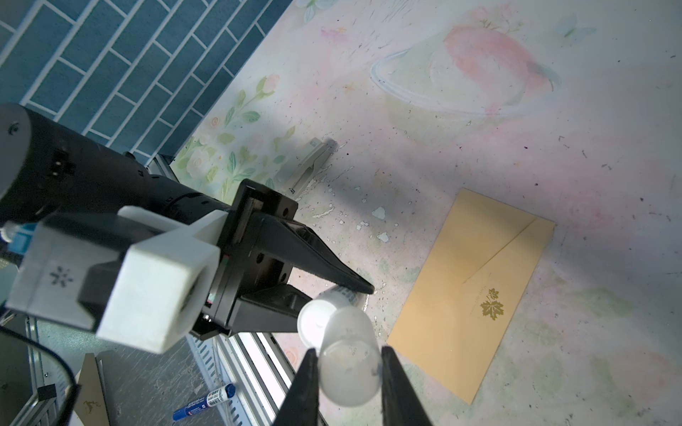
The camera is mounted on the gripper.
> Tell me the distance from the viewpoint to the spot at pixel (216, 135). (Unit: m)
0.545 m
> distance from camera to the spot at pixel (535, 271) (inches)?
11.1 in
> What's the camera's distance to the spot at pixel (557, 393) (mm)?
253 mm
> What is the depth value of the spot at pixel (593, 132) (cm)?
29.3 cm
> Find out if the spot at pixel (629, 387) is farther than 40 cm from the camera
No
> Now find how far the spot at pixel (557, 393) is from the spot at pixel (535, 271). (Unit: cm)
12.0 cm
